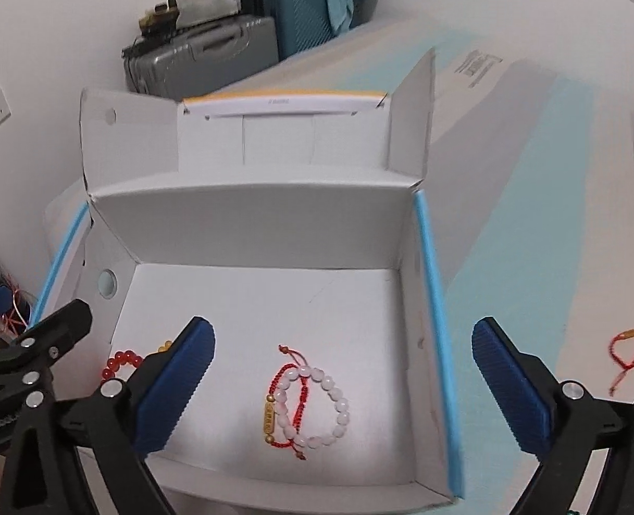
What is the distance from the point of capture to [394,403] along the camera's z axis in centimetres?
26.2

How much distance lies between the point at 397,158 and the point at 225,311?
0.27m

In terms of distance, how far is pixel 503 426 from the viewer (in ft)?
0.76

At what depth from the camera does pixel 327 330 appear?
1.019ft

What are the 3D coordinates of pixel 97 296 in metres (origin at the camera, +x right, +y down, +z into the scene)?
(-0.247, 0.048, 0.297)

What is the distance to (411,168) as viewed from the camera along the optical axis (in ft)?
0.94

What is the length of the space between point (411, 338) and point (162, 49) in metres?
0.88

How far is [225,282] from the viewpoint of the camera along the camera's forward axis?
1.155ft

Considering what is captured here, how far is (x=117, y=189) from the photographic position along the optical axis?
0.917 ft

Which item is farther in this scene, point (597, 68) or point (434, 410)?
point (597, 68)

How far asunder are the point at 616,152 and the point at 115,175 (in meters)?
1.00

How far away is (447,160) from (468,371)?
354 mm

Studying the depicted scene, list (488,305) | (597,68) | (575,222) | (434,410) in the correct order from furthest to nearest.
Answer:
(597,68) > (575,222) > (488,305) > (434,410)

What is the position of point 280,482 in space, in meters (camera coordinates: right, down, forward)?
(-0.036, 0.195, 0.227)

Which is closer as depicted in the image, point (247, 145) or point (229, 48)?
point (247, 145)

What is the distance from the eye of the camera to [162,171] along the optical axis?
438mm

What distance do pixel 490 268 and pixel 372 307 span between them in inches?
6.06

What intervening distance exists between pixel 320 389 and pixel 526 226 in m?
0.35

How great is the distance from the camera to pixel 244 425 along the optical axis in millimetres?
259

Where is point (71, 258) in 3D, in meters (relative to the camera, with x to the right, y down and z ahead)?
(-0.249, 0.007, 0.254)

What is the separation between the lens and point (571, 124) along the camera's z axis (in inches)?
22.41

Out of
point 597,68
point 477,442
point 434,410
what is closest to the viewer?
point 434,410

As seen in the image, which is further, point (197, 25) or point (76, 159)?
point (76, 159)
